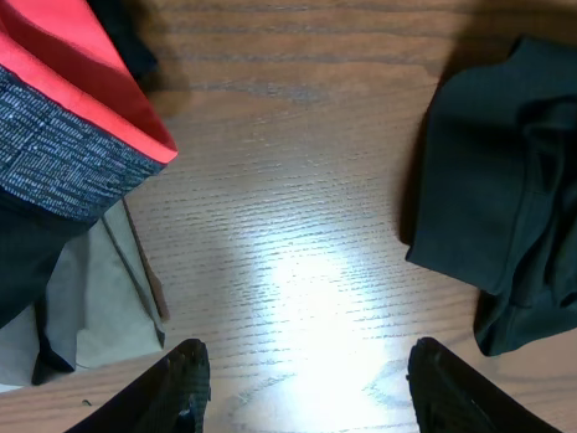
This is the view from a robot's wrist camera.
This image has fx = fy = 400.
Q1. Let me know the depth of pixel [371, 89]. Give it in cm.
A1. 22.8 cm.

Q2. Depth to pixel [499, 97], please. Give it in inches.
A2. 8.8 in.

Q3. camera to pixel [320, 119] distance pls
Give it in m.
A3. 0.231 m.

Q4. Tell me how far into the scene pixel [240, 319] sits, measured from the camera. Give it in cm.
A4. 27.2 cm.

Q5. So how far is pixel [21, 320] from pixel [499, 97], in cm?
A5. 27.0 cm.

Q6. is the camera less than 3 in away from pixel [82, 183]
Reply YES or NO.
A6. NO.

